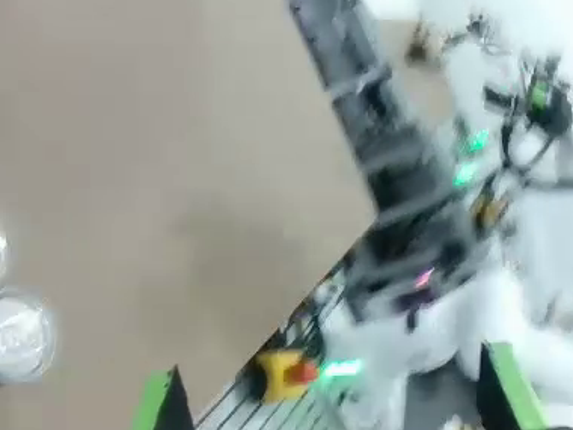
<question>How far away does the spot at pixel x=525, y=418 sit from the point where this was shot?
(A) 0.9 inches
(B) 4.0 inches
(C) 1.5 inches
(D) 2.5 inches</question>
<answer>(B) 4.0 inches</answer>
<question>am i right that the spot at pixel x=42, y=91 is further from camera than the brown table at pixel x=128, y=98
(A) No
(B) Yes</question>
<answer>(A) No</answer>
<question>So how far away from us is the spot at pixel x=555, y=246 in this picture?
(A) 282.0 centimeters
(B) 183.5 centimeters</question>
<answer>(A) 282.0 centimeters</answer>
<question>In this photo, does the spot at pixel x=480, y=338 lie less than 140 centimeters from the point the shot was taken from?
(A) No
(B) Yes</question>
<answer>(B) Yes</answer>
